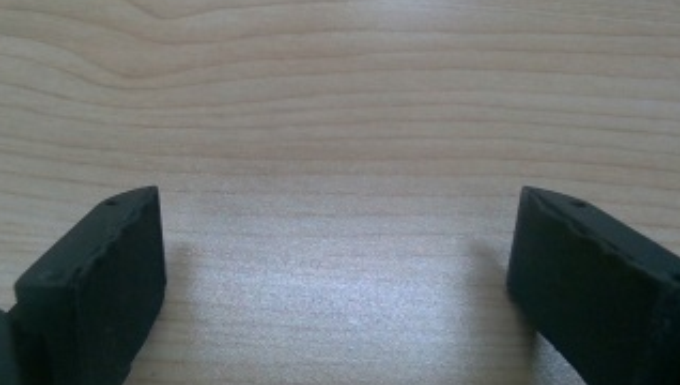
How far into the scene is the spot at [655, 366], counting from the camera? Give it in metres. 0.067 metres.
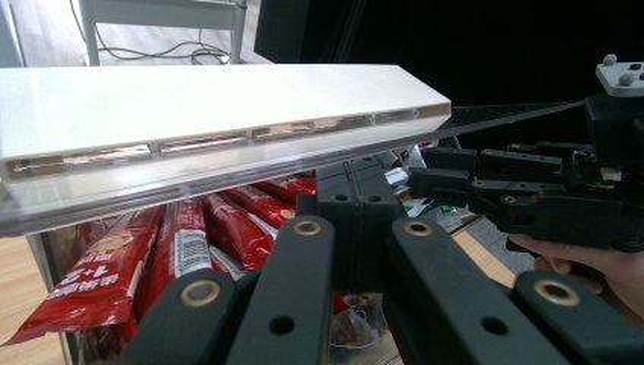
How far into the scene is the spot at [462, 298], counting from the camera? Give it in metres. 0.055 metres.
